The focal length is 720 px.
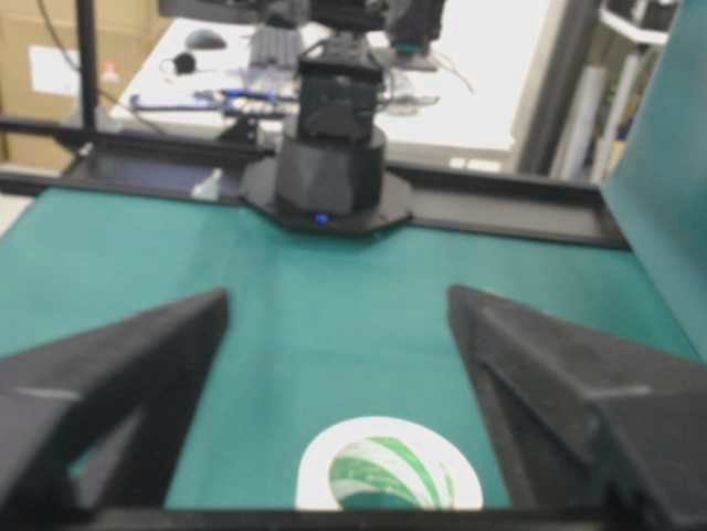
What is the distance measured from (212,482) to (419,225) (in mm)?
474

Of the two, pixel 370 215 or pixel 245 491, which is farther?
pixel 370 215

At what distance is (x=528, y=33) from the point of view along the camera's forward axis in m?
3.27

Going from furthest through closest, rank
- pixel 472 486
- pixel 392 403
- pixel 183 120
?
pixel 183 120
pixel 392 403
pixel 472 486

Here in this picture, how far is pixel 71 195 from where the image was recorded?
800mm

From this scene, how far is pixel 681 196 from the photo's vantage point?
2.634 feet

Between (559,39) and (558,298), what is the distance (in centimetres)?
279.3

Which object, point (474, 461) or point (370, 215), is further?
point (370, 215)

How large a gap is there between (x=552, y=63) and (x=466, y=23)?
1.447 feet

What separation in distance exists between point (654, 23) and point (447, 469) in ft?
10.32

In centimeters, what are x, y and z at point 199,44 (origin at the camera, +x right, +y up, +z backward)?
(-37.9, 58.2, -181.5)

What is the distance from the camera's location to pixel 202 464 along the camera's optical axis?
492mm

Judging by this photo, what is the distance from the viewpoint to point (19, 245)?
69.4 centimetres

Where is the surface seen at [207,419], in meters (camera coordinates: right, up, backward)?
(-0.105, -0.106, -0.529)

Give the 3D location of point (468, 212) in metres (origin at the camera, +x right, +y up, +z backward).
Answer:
(0.155, 0.081, -0.929)

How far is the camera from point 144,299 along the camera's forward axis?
0.65 m

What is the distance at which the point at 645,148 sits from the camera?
910 mm

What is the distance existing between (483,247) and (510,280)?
0.245 feet

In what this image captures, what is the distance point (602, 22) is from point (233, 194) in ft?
9.59

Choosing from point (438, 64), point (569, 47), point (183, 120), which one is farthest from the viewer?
point (569, 47)

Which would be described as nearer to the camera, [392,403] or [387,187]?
[392,403]

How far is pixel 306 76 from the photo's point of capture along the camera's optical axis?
0.78 metres

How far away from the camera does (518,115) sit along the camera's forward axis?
135.56 inches
